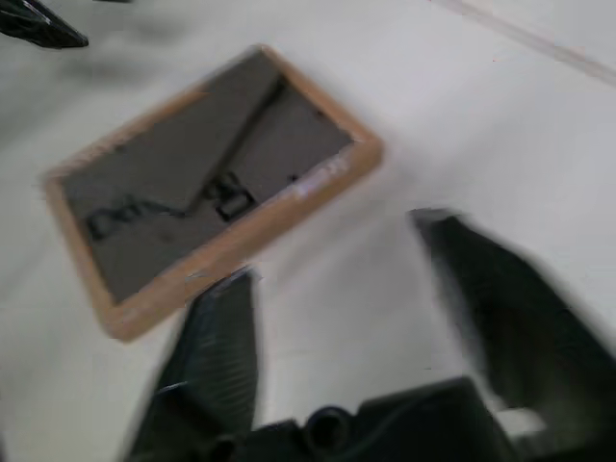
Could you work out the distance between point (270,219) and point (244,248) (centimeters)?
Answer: 1.9 centimeters.
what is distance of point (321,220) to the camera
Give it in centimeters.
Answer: 19.2 centimeters.
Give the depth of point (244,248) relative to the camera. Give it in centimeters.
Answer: 18.2 centimeters.
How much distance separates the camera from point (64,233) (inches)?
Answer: 7.7 inches.
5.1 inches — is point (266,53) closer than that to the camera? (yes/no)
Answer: No.
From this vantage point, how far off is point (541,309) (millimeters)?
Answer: 63 millimeters.
